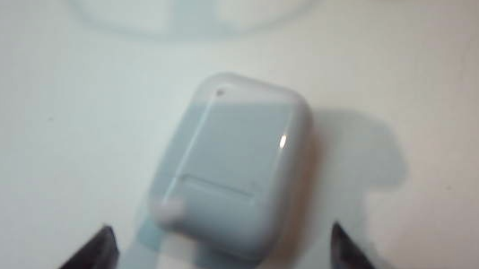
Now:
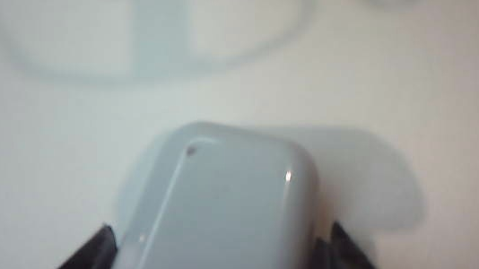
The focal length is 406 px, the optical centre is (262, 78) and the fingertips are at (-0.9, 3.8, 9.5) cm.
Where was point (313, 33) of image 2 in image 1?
[321, 12]
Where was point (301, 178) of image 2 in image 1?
[300, 118]
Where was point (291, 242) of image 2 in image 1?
[289, 164]
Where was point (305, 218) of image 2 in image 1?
[301, 146]
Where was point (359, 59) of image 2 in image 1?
[357, 38]
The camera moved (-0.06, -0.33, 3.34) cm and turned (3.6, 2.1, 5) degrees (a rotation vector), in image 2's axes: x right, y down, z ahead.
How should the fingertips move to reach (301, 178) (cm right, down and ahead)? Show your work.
In image 1: (300, 118)
Lens distortion: small
Corrected for the turn = (300, 118) rotated by (-3.6, -2.1, -5) degrees = (290, 141)
Disparity in y = 141 - 178 = -37 px
Pixels from centre = 141 - 78 = 63 px
Depth = (focal length · move down - pixels from centre · move ahead) / disparity = (406 · (-0.33) - 63 · 3.34) / (-37) = (-133.98 - 210.42) / (-37) = -344.4 / (-37) = 9.3 cm
Right of the camera = (x - centre x) · depth / focal length = (301 - 262) · 9.3 / 406 = 0.9 cm
Down from the camera = (y - centre y) · depth / focal length = (178 - 78) · 9.3 / 406 = 2.3 cm
From the fingertips = (right, down, depth) - fingertips = (0.9, 2.3, 9.3) - (-0.9, 3.8, 9.5) = (1.8, -1.5, -0.2) cm
Between the fingers? maybe
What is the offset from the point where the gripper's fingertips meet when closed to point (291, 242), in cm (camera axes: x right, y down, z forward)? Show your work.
In image 1: (289, 164)
Lens distortion: small
Corrected for the turn = (289, 164) rotated by (-3.6, -2.1, -5) degrees = (283, 189)
Disparity in y = 189 - 242 = -53 px
Pixels from centre = 189 - 78 = 111 px
Depth = (focal length · move down - pixels from centre · move ahead) / disparity = (406 · (-0.33) - 111 · 3.34) / (-53) = (-133.98 - 370.74) / (-53) = -504.72 / (-53) = 9.5 cm
Right of the camera = (x - centre x) · depth / focal length = (291 - 262) · 9.5 / 406 = 0.7 cm
Down from the camera = (y - centre y) · depth / focal length = (242 - 78) · 9.5 / 406 = 3.8 cm
From the fingertips = (right, down, depth) - fingertips = (0.7, 3.8, 9.5) - (-0.9, 3.8, 9.5) = (1.6, 0.0, 0.0) cm
Between the fingers? yes
